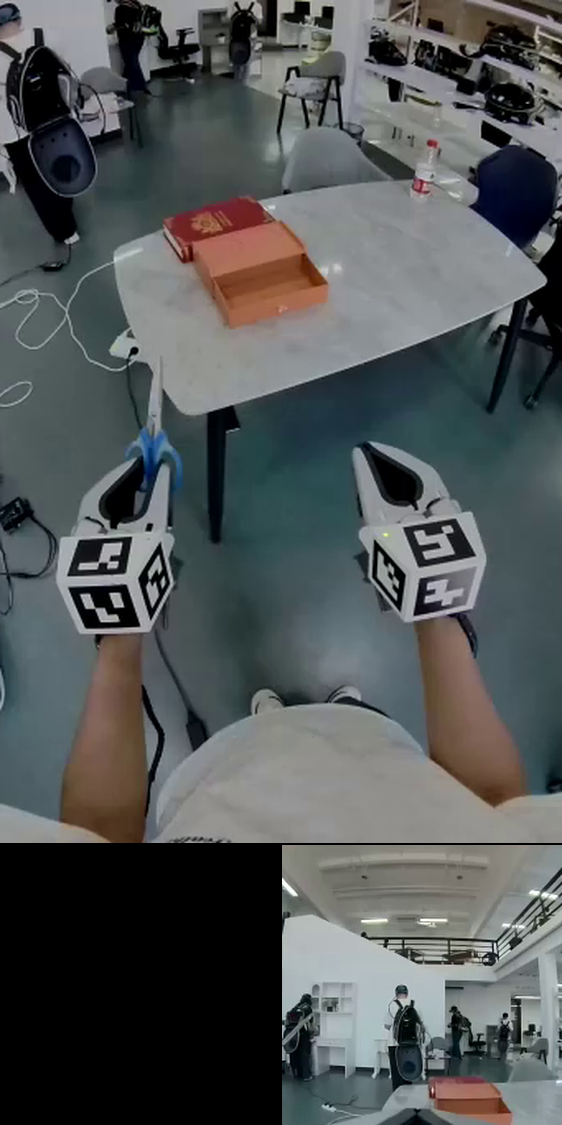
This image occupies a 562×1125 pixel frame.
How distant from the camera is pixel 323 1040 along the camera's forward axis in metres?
3.50

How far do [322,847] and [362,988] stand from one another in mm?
4980

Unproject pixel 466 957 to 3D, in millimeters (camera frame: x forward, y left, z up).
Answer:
(6164, -1387, 875)

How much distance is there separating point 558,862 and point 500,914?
123.84 inches

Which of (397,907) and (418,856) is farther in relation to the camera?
(397,907)

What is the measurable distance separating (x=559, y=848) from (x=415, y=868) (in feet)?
14.18

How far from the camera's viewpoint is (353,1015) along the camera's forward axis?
3.94 m

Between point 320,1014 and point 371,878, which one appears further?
point 371,878

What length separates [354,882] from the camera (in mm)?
6855

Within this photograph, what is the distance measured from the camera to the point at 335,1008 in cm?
394.2

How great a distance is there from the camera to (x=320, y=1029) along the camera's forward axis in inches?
151.04

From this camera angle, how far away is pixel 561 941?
2.89 m

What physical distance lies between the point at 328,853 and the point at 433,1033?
21.044 feet

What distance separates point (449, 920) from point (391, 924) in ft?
8.66

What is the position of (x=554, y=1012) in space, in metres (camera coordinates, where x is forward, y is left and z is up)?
(3.130, -2.356, -0.435)

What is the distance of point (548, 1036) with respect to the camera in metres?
3.10

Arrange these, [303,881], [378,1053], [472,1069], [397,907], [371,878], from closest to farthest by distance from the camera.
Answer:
[378,1053] → [472,1069] → [303,881] → [371,878] → [397,907]

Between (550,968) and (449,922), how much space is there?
6.36 meters

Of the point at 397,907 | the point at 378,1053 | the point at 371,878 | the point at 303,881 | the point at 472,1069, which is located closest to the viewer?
the point at 378,1053

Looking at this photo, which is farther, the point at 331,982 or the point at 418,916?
the point at 418,916

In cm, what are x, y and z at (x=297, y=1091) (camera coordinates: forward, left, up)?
(241.7, 188.6, -154.4)

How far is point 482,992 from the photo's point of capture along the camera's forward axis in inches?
238.40

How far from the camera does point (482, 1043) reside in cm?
576.6
